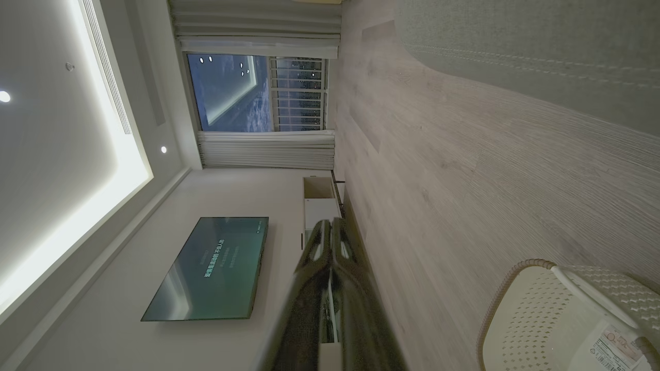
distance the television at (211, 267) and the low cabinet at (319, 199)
That's roughly 1.09m.
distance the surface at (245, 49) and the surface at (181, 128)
That's roughly 1.46m.
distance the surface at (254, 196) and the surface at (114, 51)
That's roughly 2.29m.
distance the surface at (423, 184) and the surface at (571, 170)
That's roughly 0.61m.
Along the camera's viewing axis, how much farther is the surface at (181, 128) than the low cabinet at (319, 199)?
Depth difference is 1.20m.
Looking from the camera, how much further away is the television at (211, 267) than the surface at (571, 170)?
Looks like 1.57m.
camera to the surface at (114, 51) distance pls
Its depth is about 2.83m.
